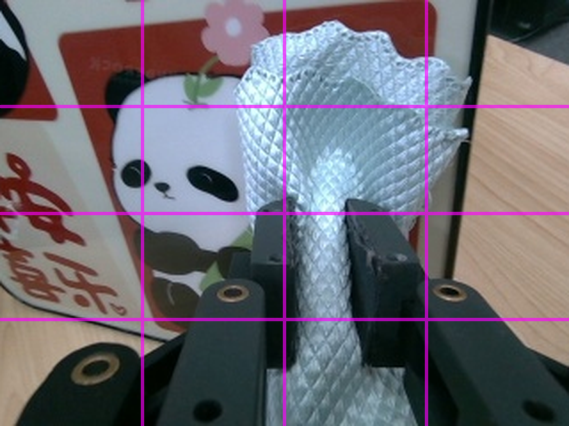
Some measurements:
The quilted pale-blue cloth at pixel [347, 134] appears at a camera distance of 10 centimeters.
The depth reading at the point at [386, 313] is 8 centimeters.
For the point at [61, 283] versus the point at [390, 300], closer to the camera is the point at [390, 300].
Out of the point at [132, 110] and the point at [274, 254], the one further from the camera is the point at [132, 110].
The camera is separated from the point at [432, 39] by 10 centimeters.
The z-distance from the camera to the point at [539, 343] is 19 centimeters.
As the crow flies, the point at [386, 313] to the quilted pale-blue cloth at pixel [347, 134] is 5 centimeters.
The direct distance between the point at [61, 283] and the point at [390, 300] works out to 24 centimeters.
